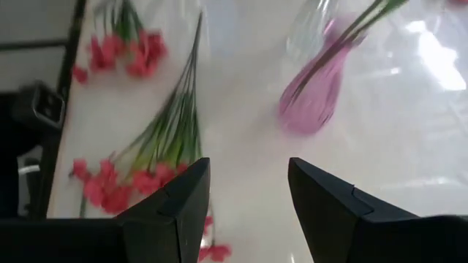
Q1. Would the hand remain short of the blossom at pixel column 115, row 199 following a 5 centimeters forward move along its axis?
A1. yes

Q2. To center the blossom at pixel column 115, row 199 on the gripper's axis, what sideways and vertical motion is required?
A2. left: 14.7 centimeters and down: 11.3 centimeters

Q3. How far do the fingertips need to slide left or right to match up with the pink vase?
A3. right: 9.2 centimeters

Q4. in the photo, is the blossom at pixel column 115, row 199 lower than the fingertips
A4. yes

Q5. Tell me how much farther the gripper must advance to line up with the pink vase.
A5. approximately 23.3 centimeters

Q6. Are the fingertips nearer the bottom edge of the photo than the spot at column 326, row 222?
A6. no

